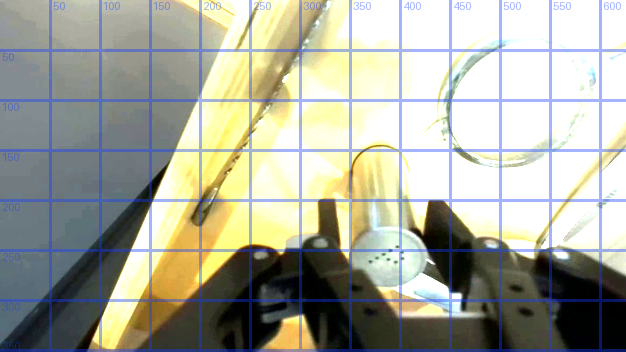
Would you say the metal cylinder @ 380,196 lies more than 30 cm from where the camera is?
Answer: nope
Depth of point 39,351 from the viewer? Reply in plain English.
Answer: Looks like 18.0 cm.
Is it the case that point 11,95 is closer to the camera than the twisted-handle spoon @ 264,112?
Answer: nope
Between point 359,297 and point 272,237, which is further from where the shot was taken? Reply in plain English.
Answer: Point 272,237 is the more distant one.
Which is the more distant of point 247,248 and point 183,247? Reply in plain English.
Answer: point 183,247
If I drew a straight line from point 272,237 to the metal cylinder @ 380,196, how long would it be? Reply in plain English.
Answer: It comes to 11.3 cm.
